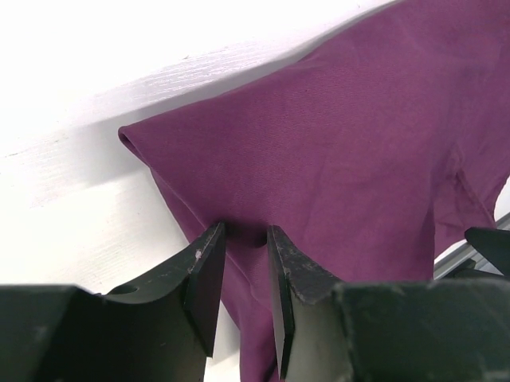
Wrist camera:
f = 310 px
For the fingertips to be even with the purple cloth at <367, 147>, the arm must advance 7.6 cm.
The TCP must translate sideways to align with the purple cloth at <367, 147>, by 8.1 cm to the right.
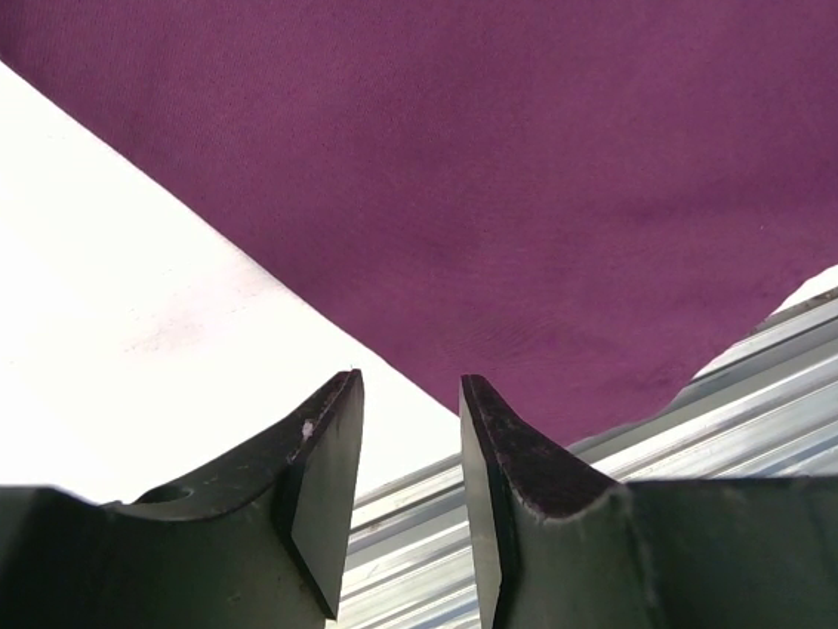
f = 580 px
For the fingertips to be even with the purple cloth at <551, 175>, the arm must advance 7.3 cm.
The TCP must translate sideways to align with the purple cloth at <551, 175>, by 4.5 cm to the right.
